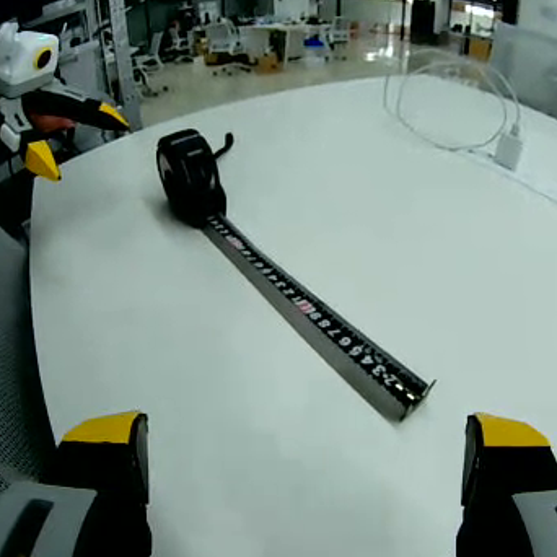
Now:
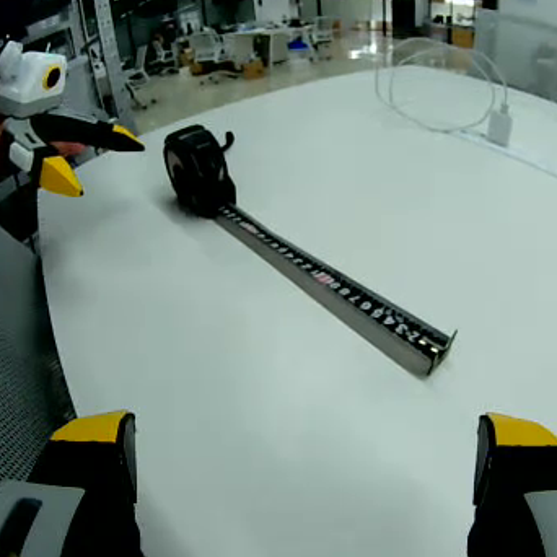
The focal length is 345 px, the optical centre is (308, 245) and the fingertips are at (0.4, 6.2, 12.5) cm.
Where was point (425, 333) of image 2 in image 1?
[403, 377]
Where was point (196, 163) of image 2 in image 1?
[186, 170]
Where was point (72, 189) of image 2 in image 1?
[51, 174]
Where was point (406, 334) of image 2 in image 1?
[383, 377]
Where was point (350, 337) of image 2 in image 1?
[326, 371]
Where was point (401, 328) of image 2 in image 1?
[378, 369]
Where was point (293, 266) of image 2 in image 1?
[276, 289]
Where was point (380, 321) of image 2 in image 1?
[357, 360]
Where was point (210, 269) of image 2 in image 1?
[193, 280]
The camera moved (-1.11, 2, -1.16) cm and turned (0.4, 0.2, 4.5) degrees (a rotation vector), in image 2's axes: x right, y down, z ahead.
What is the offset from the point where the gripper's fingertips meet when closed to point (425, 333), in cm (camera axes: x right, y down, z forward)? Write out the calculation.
Same point in image 1: (403, 377)
Lens distortion: too large to triangulate
Estimated depth ≈ 19.8 cm
Right of the camera ≈ 7.2 cm
Down from the camera ≈ 5.4 cm
Offset = (right, down, depth) - fingertips = (7.2, 5.4, 19.8) - (0.4, 6.2, 12.5) = (6.8, -0.8, 7.3) cm
Would the fingertips close on that exact spot? no
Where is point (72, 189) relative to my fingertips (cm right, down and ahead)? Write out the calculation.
Same point in image 1: (51, 174)
Lens distortion: too large to triangulate
Estimated depth ≈ 23.3 cm
Right of the camera ≈ -19.4 cm
Down from the camera ≈ -4.6 cm
Offset = (right, down, depth) - fingertips = (-19.4, -4.6, 23.3) - (0.4, 6.2, 12.5) = (-19.8, -10.8, 10.8) cm
Would the fingertips close on that exact spot? no
